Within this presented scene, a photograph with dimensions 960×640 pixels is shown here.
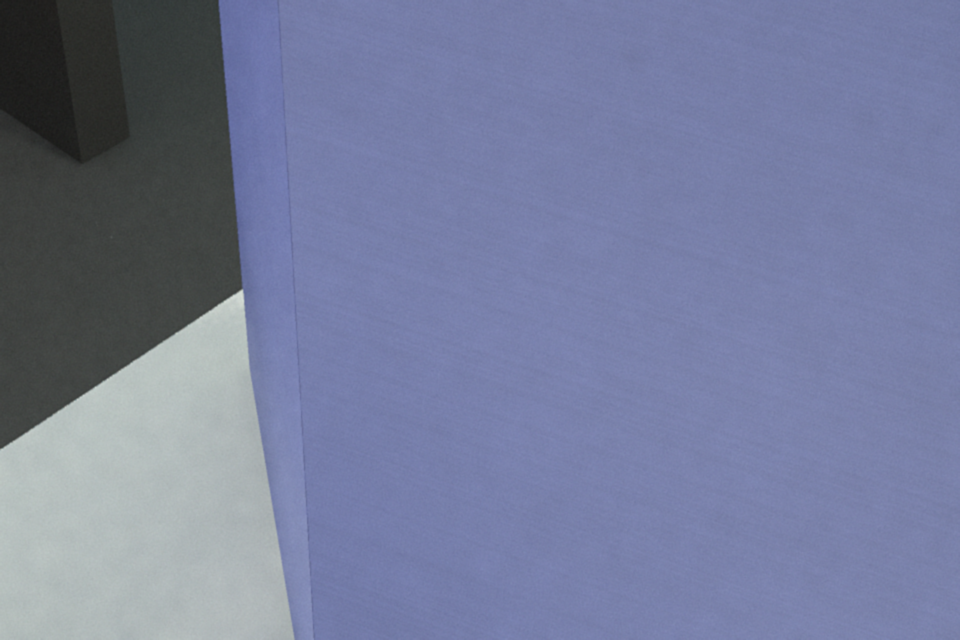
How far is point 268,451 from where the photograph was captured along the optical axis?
32.17 inches

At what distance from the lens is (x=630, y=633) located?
55.0cm

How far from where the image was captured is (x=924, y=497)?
46.2 cm

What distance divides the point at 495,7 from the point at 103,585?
1.540 ft

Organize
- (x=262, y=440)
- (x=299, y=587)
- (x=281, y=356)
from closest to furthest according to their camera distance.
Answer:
(x=281, y=356)
(x=299, y=587)
(x=262, y=440)

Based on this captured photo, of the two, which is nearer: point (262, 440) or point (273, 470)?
point (273, 470)

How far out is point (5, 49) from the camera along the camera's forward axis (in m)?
2.088

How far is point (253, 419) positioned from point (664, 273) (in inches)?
18.44

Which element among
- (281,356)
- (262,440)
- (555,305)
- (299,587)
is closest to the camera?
(555,305)

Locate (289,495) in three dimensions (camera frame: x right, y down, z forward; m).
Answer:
(-0.073, 0.067, 0.689)

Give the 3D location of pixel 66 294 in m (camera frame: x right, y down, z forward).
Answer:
(-0.448, -0.028, 1.949)

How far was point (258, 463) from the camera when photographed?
2.841 feet

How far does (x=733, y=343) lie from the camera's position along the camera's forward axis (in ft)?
1.494

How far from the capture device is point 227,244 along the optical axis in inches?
79.37

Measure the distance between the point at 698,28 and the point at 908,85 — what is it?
0.048 metres

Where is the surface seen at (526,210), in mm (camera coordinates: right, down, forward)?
(12, -28, 455)

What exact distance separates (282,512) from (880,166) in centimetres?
41.2

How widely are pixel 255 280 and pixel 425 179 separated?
0.293 metres

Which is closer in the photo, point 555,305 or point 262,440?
point 555,305

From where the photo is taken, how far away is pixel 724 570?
20.19 inches

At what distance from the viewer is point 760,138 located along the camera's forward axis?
0.411 meters

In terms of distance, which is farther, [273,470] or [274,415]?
[273,470]

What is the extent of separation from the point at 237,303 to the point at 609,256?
0.518 meters
